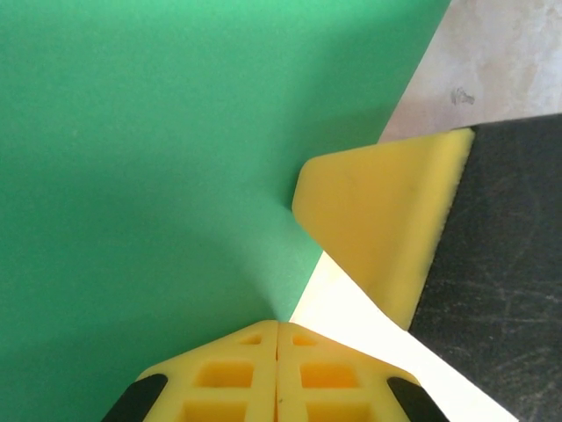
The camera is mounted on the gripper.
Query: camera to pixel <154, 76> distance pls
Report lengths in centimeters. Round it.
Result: Somewhere near 6 cm.
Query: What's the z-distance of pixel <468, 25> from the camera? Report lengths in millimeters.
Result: 109 mm or so.
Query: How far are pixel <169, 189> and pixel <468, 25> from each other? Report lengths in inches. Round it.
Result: Roughly 4 in.
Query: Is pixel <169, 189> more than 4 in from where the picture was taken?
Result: No.
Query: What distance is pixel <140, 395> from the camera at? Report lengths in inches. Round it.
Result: Roughly 2 in from the viewpoint.
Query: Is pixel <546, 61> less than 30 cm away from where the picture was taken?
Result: Yes.
